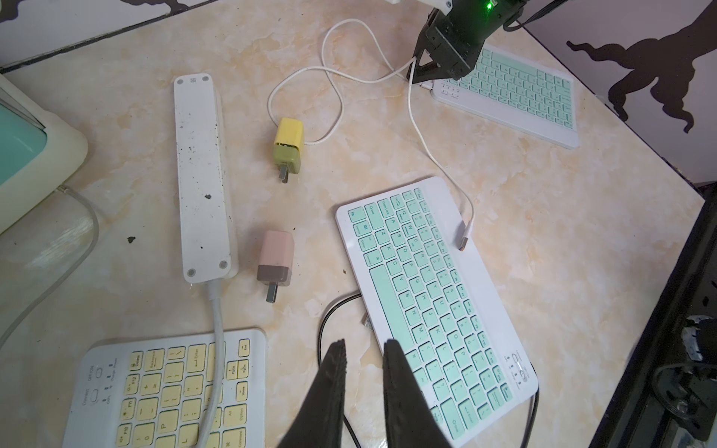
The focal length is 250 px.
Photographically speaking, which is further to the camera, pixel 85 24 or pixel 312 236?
pixel 85 24

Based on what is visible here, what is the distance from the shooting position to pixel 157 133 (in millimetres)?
289

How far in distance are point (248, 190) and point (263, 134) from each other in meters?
0.07

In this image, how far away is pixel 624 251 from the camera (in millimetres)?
354

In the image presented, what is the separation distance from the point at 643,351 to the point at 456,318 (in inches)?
9.96

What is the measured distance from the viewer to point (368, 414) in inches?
9.43

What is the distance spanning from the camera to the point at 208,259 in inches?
9.19

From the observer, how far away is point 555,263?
0.33 m

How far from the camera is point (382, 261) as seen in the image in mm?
280

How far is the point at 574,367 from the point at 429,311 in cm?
18.5

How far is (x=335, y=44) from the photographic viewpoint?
0.38 m

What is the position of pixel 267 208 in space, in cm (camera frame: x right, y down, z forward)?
(-10.6, -0.7, 28.5)

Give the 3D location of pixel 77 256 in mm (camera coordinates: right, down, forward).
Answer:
(-270, 37, 239)

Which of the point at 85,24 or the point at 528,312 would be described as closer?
the point at 528,312

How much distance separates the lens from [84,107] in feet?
0.93

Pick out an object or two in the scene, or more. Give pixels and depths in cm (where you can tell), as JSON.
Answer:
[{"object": "loose white connector", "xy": [464, 237], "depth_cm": 30.8}, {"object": "yellow charger", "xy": [288, 143], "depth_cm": 26.7}, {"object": "black cable", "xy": [321, 330]}]

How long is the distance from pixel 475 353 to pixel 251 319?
0.23m

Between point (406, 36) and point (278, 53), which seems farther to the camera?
point (406, 36)
